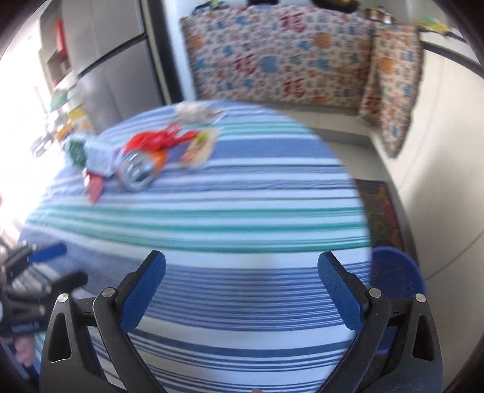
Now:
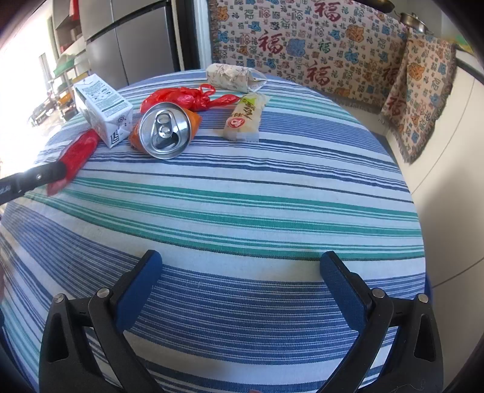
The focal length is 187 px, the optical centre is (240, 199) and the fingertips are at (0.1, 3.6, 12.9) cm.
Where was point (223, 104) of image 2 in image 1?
[186, 139]
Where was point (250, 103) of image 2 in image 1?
[202, 138]
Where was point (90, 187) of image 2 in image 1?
[90, 213]
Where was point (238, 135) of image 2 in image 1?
[191, 167]
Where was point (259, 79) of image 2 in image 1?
[218, 111]
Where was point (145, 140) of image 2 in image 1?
[124, 178]
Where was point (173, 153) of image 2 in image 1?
[145, 186]
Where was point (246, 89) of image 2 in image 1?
[206, 123]
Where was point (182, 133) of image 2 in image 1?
[150, 171]
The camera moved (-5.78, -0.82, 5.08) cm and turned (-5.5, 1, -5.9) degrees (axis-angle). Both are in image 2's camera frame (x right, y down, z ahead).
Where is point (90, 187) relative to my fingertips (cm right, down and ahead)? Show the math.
Match in image 1: (90, 213)
Lens distortion: too large to triangulate
Estimated depth: about 15.1 cm
Right of the camera: about -15.8 cm
Down from the camera: about -1.3 cm
Offset = (right, down, depth) - fingertips = (-15.8, -1.3, 15.1) - (0.1, 3.6, 12.9) = (-15.9, -4.9, 2.2) cm
Between the fingers? no
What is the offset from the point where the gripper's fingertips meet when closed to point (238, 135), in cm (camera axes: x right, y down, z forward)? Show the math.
Match in image 1: (191, 167)
Lens distortion: small
Without the rotation = (191, 167) rotated by (5.5, -1, 5.9) degrees = (191, 143)
Parallax in x = 191 - 238 = -47 px
Pixels from centre = 191 - 240 = -49 px
Depth = (focal length * move right - pixels from centre * move ahead) / parallax = (187 * (-5.78) - (-49) * 5.08) / (-47) = (-1080.86 - (-248.92)) / (-47) = -831.94 / (-47) = 17.7 cm
Right of the camera: about -0.2 cm
Down from the camera: about -6.4 cm
Offset = (right, down, depth) - fingertips = (-0.2, -6.4, 17.7) - (0.1, 3.6, 12.9) = (-0.3, -10.0, 4.8) cm
Between the fingers? no
